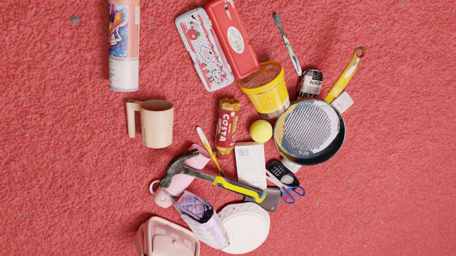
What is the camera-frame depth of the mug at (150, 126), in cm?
83.8
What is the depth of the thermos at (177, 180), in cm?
92.7
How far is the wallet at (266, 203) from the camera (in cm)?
106.0
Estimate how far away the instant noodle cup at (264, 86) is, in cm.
85.9
